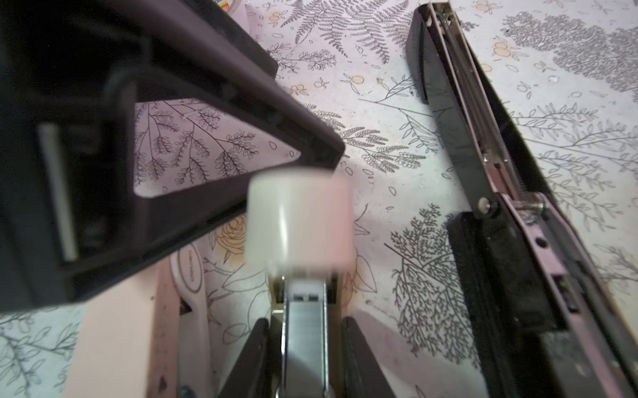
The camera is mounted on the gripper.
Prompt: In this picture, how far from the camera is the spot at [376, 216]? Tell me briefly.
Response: The spot at [376, 216] is at a depth of 12.6 centimetres.

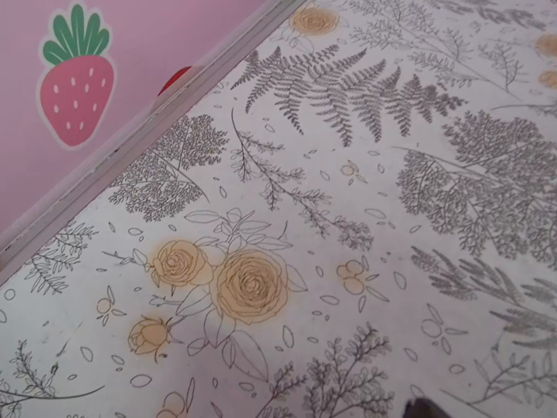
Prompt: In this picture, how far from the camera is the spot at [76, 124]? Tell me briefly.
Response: The spot at [76, 124] is at a depth of 28.4 centimetres.

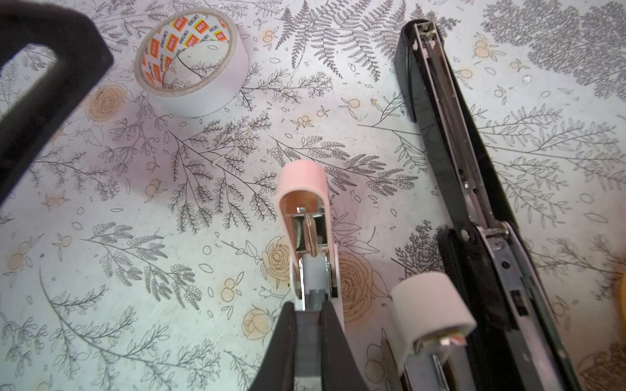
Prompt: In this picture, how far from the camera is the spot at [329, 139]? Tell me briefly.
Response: The spot at [329, 139] is at a depth of 16.9 centimetres.

